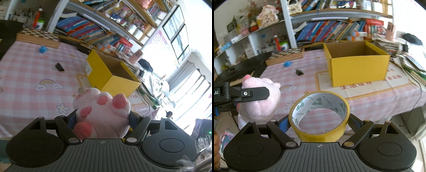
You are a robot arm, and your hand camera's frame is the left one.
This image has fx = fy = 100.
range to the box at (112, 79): 0.377 meters
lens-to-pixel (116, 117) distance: 0.112 meters
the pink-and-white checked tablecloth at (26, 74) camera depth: 0.276 meters
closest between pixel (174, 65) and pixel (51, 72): pixel (51, 72)
